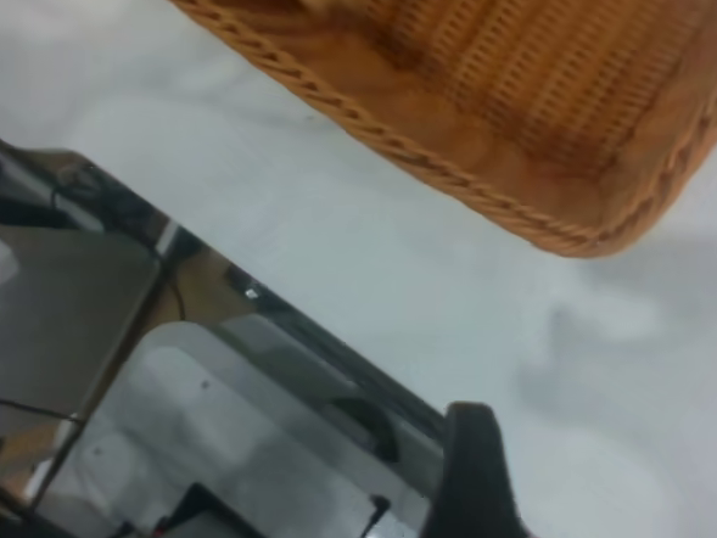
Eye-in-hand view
Can you measure the yellow basket at pixel x=487, y=192 to the surface at x=59, y=146? Give it in mm. Just the number. 313
Tell me how far it is between the surface at x=457, y=419 and the surface at x=233, y=136. Give it in mm. Just the number. 378
depth of the surface at x=245, y=76
Give it in mm. Just the number. 464
